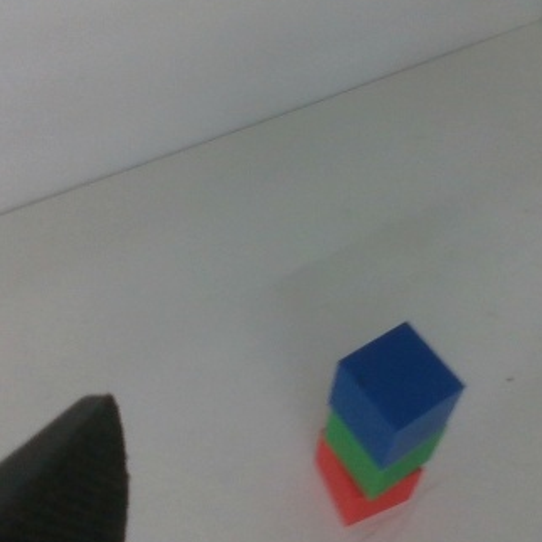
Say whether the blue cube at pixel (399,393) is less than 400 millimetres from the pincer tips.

yes

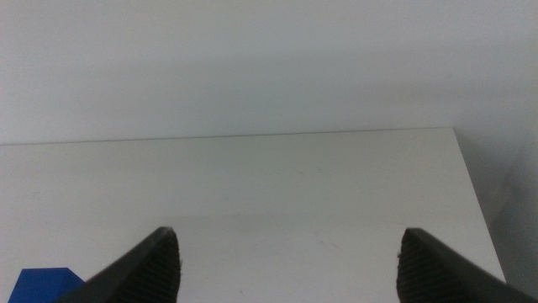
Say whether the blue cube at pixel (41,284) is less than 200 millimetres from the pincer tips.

no

